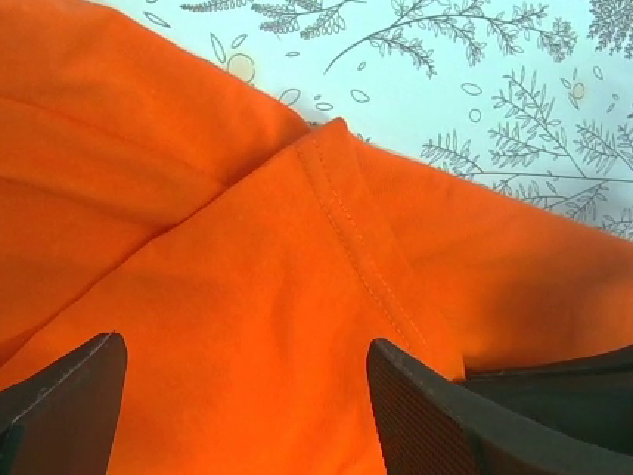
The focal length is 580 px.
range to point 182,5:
195 mm
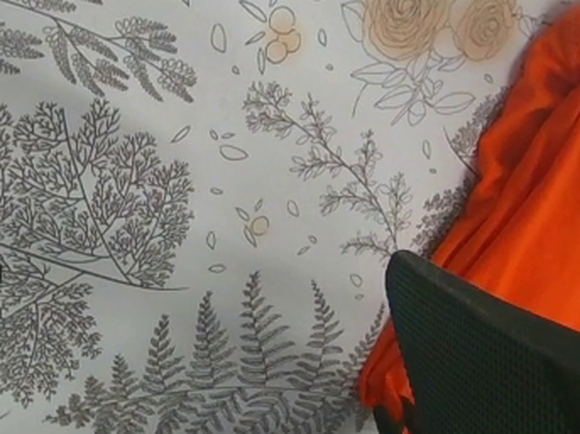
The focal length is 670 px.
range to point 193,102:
203 mm
